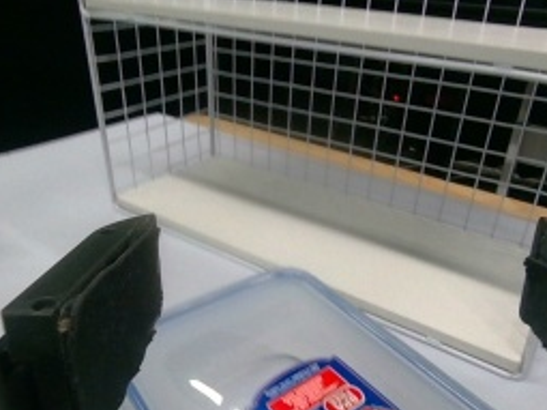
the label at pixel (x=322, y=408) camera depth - 7.4 in
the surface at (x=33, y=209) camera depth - 18.9 in
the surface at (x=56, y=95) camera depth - 26.5 in
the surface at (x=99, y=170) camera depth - 22.5 in
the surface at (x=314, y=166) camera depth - 22.9 in
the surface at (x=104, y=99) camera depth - 30.9 in
